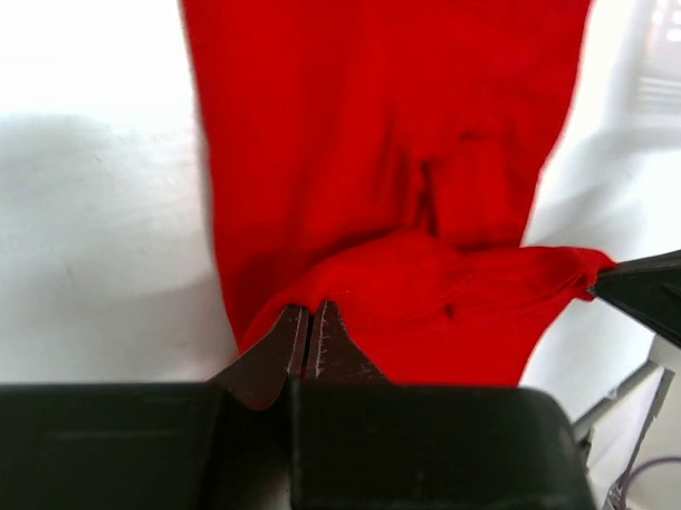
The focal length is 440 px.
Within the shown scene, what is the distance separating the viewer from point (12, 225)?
133 mm

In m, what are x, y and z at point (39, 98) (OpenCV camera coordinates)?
(-0.088, -0.046, 0.126)

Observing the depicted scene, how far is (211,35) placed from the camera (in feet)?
0.477

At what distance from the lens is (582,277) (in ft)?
0.866

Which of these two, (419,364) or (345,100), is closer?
(345,100)

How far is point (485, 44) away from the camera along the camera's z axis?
22.1cm

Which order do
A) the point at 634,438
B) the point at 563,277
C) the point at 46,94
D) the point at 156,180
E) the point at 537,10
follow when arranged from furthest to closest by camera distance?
the point at 634,438 → the point at 563,277 → the point at 537,10 → the point at 156,180 → the point at 46,94

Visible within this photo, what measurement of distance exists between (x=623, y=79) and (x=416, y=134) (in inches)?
7.98

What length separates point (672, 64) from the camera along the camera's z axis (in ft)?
1.138

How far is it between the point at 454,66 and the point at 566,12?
0.289 ft

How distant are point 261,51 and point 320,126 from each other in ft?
0.126

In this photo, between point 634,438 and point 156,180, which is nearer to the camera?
point 156,180

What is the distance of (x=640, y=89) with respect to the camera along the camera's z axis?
1.095ft

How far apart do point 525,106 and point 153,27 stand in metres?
0.205

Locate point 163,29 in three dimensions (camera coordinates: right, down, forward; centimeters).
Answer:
(-5.7, -7.2, 13.9)

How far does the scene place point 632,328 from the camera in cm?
51.9

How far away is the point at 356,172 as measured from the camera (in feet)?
0.658

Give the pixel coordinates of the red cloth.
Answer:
(395,123)
